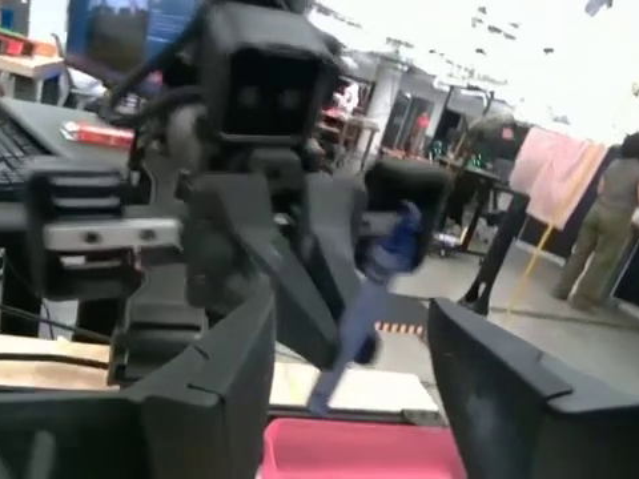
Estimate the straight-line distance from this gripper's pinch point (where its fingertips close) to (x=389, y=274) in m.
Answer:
0.023

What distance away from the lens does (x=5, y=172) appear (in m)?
0.734

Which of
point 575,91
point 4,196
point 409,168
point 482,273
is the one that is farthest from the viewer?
point 575,91

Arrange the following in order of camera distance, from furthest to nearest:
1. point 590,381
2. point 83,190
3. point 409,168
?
1. point 409,168
2. point 83,190
3. point 590,381

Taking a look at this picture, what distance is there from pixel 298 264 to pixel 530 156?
4851 millimetres

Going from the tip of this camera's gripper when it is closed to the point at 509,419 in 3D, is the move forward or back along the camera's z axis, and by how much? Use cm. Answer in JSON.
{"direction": "back", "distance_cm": 3.8}

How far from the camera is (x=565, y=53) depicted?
197.47 inches

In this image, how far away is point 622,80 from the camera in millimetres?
4880

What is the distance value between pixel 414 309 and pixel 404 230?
319.5cm

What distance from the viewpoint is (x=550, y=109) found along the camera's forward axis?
5.122m

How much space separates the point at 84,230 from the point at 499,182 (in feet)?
16.117

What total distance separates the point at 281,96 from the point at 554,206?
4821 mm

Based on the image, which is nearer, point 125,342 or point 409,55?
point 125,342

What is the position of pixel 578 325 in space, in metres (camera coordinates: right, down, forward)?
(2.365, 0.785, 3.930)

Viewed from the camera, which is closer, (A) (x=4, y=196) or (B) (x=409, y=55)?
(A) (x=4, y=196)

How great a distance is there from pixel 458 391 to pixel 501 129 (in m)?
5.095

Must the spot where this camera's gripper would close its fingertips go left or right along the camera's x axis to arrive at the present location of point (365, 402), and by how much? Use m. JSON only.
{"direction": "right", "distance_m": 0.054}

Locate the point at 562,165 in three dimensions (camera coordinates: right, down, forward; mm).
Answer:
(2438, -741, 4328)

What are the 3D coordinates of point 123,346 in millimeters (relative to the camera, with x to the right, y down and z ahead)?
(-182, 100, 397)

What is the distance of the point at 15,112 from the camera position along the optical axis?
0.968 meters

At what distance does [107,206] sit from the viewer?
19.7cm

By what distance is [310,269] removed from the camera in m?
0.171

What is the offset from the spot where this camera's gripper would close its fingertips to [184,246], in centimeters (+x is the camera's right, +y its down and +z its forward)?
(-7.5, -1.6, 9.7)

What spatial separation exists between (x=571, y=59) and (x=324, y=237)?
6.029 m

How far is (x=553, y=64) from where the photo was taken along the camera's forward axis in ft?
16.616

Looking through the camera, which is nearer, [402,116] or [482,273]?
[482,273]

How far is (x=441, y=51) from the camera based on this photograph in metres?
5.295
